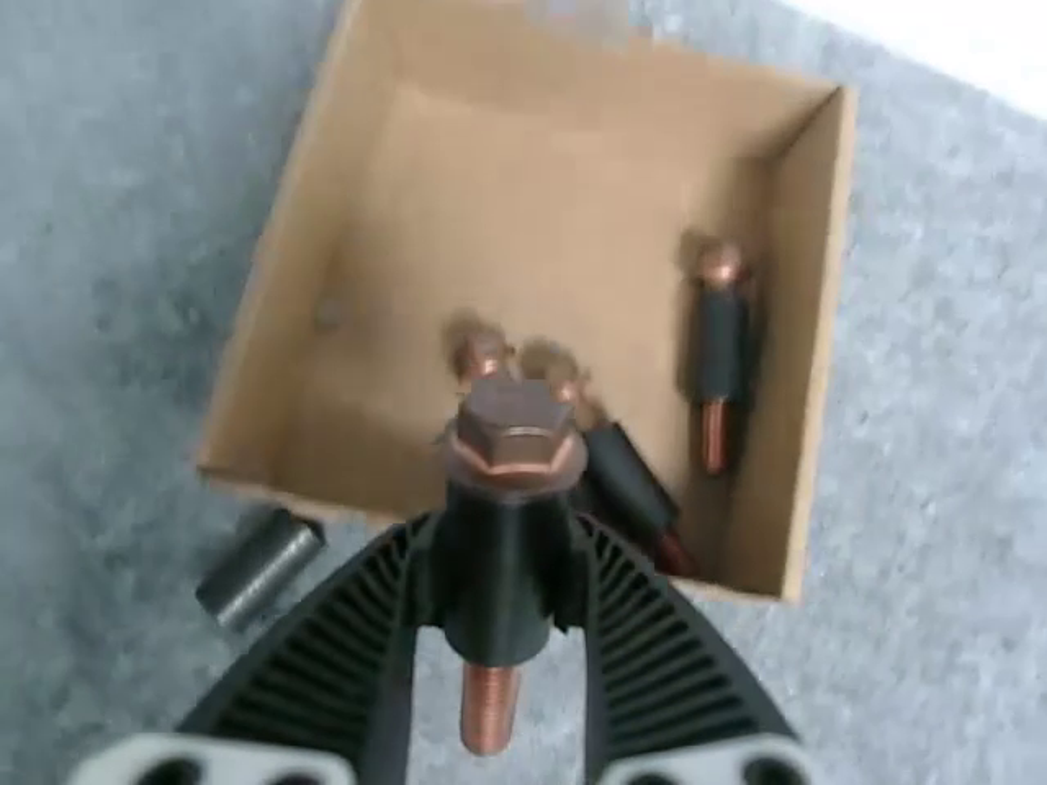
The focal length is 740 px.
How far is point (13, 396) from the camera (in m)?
0.227
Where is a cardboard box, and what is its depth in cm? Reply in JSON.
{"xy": [493, 164], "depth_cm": 26.0}
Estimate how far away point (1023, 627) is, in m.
0.238
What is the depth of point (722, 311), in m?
0.236
